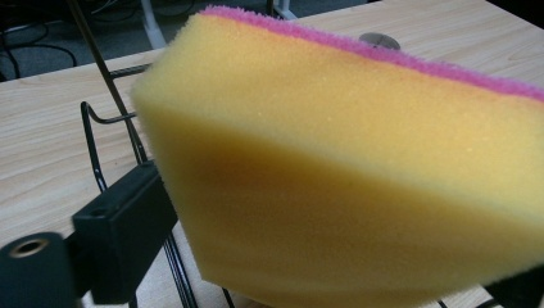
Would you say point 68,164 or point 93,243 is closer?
point 93,243

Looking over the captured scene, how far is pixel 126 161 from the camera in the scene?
202mm

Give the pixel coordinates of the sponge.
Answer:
(347, 167)

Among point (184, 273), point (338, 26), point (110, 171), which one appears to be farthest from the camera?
point (338, 26)

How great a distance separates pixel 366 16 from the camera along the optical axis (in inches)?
14.44

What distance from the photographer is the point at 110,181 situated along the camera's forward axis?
0.625 feet

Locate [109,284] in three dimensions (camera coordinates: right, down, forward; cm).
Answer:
(-3.8, 3.0, 6.4)

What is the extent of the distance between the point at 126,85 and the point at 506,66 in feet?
1.361

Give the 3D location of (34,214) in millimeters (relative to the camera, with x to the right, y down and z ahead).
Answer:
(-149, 38, 173)

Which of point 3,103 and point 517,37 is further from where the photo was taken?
point 517,37

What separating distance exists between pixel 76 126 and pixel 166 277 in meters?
0.143

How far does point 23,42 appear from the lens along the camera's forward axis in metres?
1.257

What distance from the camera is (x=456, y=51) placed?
13.06 inches

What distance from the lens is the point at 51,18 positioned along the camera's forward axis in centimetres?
135.7

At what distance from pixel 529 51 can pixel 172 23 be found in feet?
4.986

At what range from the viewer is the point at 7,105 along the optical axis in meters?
0.222

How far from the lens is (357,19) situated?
35.8 cm

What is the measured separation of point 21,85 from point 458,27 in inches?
19.60
